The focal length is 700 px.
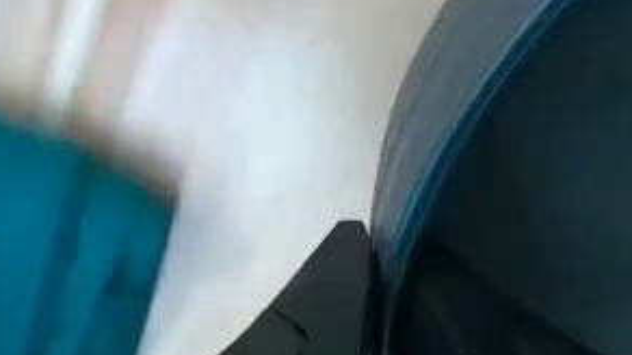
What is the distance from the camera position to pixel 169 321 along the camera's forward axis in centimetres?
20.1

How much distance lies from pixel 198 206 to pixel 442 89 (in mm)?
109

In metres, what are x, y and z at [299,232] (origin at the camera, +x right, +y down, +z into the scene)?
(-0.004, 0.015, 0.189)

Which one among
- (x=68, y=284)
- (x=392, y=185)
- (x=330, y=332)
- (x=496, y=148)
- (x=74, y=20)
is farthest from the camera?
(x=68, y=284)

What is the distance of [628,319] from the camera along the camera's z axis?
13.4 centimetres

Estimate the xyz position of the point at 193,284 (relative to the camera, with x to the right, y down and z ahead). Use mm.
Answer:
(-33, 29, 195)

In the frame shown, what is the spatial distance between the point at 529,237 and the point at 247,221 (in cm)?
8.2

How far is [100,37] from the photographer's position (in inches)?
6.26

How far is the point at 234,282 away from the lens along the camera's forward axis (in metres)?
0.196

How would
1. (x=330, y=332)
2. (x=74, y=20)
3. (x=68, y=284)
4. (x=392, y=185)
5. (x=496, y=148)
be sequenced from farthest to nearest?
(x=68, y=284) → (x=74, y=20) → (x=496, y=148) → (x=392, y=185) → (x=330, y=332)

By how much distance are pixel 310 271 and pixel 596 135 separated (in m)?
0.065

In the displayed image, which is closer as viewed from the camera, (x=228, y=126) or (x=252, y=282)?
(x=228, y=126)

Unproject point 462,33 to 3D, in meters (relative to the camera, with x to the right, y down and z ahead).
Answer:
(0.019, -0.019, 0.089)

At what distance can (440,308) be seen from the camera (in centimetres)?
7.7

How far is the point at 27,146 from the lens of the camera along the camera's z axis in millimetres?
166

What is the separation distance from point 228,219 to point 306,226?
0.021 m

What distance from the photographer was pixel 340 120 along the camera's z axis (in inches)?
6.81

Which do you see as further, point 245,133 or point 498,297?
point 245,133

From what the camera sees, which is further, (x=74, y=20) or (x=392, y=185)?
(x=74, y=20)

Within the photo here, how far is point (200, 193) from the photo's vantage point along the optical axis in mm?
181

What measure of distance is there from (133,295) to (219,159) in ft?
0.142

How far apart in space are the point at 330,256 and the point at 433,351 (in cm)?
2.0

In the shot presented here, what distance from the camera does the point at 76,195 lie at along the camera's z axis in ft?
0.565
